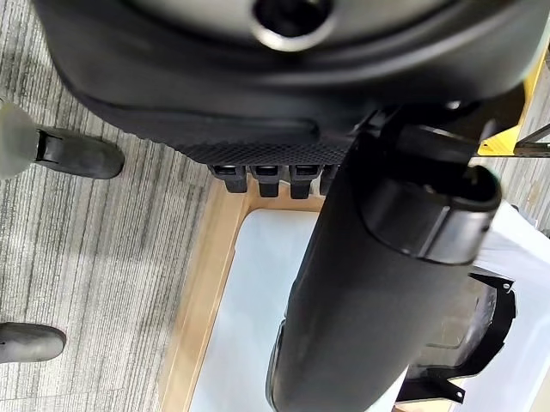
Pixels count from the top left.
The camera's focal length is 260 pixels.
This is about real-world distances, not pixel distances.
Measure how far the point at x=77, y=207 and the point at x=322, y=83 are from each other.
That's roughly 54.3 centimeters.
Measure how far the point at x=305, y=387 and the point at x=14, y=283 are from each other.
That's roughly 59.0 centimeters.
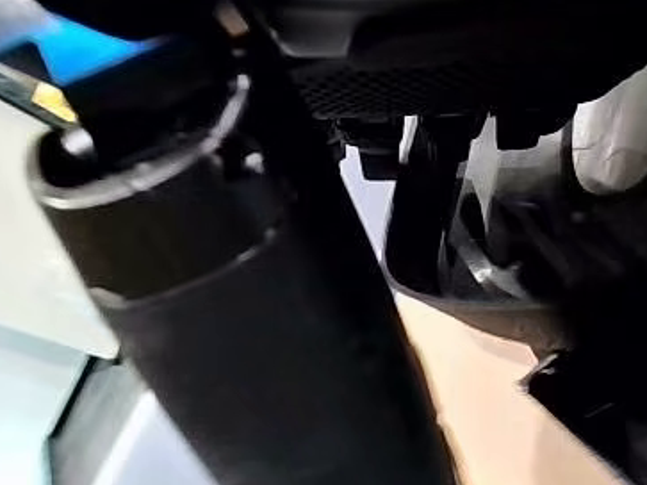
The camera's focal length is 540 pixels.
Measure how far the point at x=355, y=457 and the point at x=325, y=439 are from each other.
That's roughly 0.6 centimeters.
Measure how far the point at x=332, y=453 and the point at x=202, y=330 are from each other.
That's roughly 2.5 centimeters.
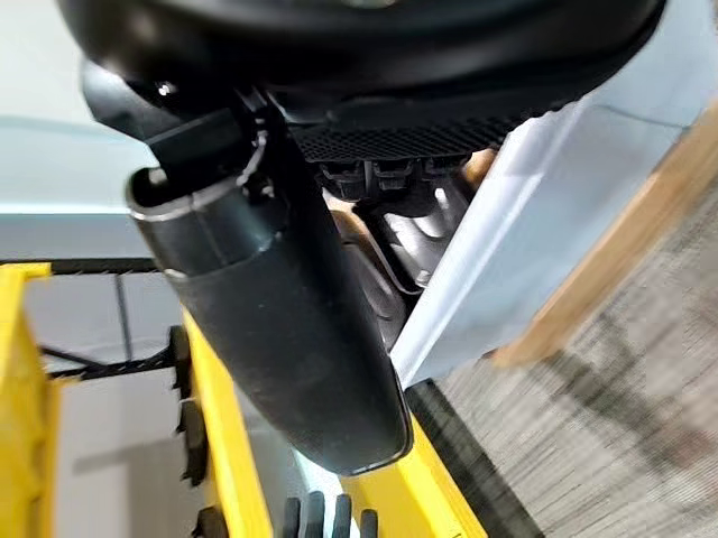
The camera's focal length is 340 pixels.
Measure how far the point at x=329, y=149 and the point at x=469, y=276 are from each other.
That's roughly 21.3 centimeters.
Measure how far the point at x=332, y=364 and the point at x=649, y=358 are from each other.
That's roughly 67.1 centimeters.
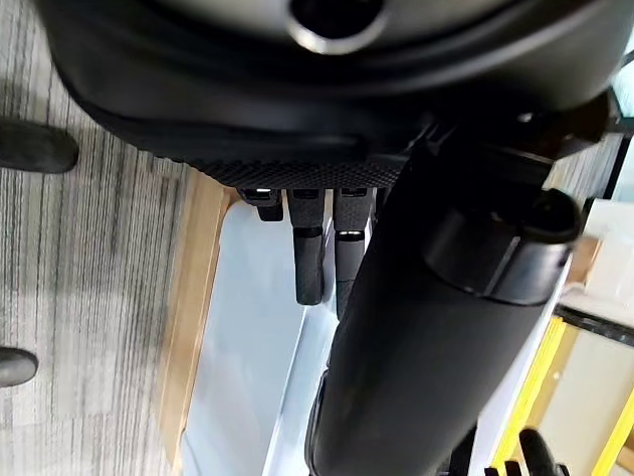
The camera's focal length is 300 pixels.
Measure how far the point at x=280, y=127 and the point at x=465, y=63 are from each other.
That's roughly 3.1 centimeters.
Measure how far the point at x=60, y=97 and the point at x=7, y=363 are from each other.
That's roughly 39.6 centimeters.
